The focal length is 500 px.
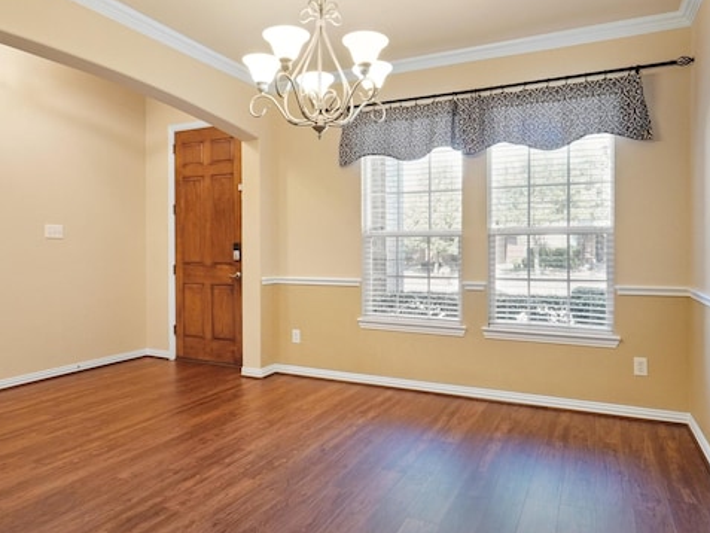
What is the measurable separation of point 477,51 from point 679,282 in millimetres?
2174

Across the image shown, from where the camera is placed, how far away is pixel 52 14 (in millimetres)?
2708

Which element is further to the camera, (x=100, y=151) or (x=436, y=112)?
(x=100, y=151)

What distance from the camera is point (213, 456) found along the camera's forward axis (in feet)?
9.22

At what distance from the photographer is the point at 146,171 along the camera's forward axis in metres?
5.48

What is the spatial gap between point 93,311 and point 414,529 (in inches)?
159

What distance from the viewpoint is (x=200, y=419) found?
11.2ft

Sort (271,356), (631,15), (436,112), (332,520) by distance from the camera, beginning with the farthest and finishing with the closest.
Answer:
(271,356) → (436,112) → (631,15) → (332,520)

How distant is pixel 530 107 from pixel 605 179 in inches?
28.5

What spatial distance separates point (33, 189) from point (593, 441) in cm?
479

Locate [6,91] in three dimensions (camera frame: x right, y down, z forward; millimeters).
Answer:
(-2960, -1486, 4090)

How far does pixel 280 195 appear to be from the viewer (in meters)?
4.66

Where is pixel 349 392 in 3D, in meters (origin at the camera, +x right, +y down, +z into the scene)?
(-0.05, 1.03, 4.11)

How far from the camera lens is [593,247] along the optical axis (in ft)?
11.8

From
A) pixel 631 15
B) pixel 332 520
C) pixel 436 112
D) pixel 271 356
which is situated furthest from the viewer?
pixel 271 356

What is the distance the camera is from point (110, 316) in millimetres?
5079

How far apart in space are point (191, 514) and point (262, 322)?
2.44 metres

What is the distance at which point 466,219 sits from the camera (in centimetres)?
393

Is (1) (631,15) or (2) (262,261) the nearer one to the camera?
(1) (631,15)

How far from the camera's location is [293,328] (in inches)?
184

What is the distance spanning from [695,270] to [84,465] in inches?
148

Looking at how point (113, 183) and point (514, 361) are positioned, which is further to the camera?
point (113, 183)

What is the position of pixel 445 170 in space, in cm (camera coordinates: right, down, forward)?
(72, -77, 402)
